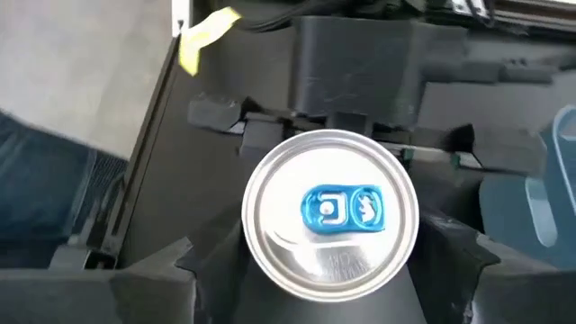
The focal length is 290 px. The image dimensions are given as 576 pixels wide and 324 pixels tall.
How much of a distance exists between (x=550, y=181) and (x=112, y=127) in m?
1.420

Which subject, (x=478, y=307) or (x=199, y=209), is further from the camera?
(x=199, y=209)

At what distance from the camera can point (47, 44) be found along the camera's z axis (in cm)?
140.5

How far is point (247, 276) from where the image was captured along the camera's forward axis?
0.276 metres

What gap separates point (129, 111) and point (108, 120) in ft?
0.299

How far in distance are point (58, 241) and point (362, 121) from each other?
0.703 meters

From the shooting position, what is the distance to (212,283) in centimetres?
7.3

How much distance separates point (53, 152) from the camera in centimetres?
55.1

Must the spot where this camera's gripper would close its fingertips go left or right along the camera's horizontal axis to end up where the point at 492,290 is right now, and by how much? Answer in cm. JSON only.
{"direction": "right", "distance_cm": 3.0}

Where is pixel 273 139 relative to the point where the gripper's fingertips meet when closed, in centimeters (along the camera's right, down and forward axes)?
(-2.0, -3.0, 4.1)

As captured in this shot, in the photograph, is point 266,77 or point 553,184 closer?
point 553,184

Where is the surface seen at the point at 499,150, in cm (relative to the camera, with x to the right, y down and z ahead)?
(9.1, -0.6, 12.7)

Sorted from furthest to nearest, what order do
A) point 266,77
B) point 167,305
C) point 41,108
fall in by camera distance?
point 41,108, point 266,77, point 167,305

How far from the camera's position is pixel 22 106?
1248 mm

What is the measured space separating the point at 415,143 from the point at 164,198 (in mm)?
252

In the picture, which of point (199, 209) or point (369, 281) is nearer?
point (369, 281)

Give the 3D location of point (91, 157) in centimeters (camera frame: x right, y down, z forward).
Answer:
(-40.9, -1.1, 59.2)

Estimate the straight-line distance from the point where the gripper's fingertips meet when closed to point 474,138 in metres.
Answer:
0.080

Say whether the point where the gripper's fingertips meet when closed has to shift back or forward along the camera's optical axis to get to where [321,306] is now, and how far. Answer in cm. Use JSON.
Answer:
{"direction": "forward", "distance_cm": 16.2}

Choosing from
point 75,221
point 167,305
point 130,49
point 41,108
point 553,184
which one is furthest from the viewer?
point 130,49

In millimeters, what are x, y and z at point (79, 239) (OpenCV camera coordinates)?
(-176, 63, 239)

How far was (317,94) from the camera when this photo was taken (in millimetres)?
97

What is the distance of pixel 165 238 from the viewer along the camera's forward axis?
285 mm

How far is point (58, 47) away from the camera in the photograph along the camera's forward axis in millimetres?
1404

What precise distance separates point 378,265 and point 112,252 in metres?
0.276

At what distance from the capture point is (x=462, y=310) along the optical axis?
0.069 metres

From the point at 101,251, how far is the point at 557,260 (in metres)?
0.365
